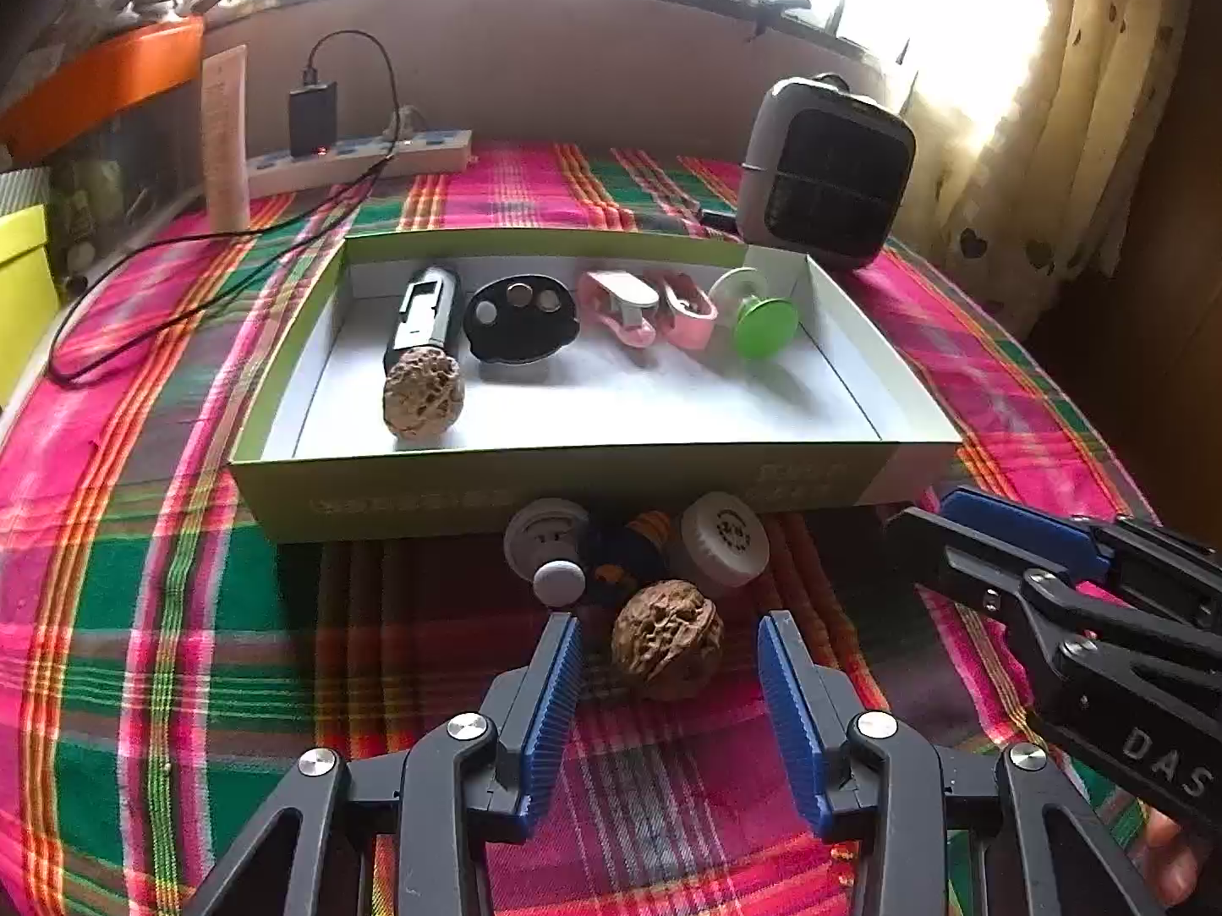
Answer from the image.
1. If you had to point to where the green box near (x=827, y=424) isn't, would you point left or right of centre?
left
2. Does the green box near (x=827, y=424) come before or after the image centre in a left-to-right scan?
after
